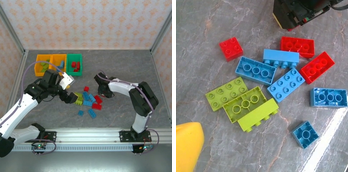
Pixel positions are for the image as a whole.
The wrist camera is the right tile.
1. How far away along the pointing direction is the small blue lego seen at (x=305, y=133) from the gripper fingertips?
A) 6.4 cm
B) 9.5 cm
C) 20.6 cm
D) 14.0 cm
D)
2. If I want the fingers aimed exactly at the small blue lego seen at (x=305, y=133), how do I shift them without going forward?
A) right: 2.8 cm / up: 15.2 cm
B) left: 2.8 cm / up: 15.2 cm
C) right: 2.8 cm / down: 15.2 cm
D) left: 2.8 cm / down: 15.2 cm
C)
